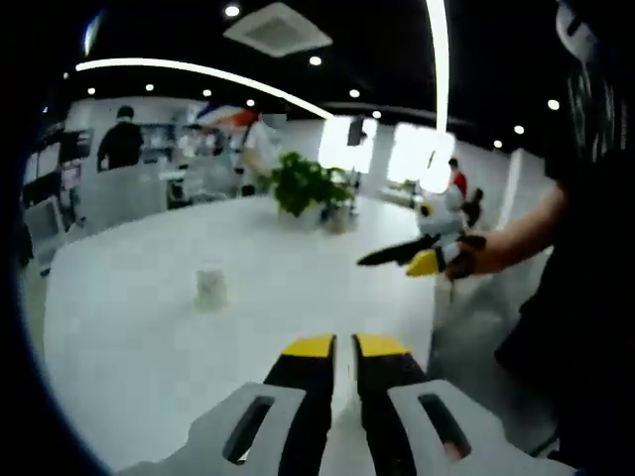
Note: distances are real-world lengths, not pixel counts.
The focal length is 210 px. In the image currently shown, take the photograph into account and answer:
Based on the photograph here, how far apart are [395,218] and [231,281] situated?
1.183m

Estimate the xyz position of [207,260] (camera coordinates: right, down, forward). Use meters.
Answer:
(-0.370, 0.045, 0.507)

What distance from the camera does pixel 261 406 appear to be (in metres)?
0.051

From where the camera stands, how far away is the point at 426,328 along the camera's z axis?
41.0 centimetres

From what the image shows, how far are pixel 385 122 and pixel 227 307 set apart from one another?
5.397m

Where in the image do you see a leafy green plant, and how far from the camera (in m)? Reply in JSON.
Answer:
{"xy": [308, 187], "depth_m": 0.785}

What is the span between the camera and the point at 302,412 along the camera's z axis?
0.049 m

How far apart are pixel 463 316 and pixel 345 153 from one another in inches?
203.94

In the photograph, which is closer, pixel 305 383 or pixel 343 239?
pixel 305 383

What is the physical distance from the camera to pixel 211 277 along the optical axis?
33.5 centimetres

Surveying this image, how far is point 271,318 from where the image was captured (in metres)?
0.372

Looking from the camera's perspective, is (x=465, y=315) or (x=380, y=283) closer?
(x=465, y=315)

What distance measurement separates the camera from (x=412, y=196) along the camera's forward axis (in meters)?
3.115

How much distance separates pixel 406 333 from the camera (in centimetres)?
39.2

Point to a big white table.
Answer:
(149, 337)

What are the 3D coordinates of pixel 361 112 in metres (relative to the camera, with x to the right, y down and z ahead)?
(0.540, -3.342, 4.606)

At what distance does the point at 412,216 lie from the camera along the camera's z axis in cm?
162.0

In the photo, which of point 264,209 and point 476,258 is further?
point 264,209

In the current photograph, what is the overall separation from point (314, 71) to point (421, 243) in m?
4.286
